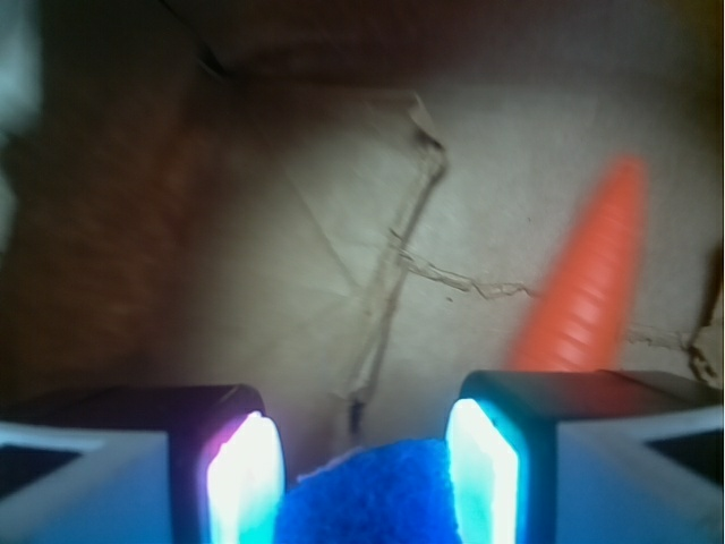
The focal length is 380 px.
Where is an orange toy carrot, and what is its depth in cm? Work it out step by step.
Pixel: (583, 283)
Opposite edges: (558, 256), (631, 292)
Apparent span = sqrt((631 - 558)**2 + (292 - 256)**2) = 81 px
Real span ~ 2.6 cm
Distance = focal length * real span / apparent span = 380 * 2.6 / 81 = 12.2 cm
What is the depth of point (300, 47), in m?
0.138
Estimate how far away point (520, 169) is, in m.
0.128
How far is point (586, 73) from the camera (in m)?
0.119
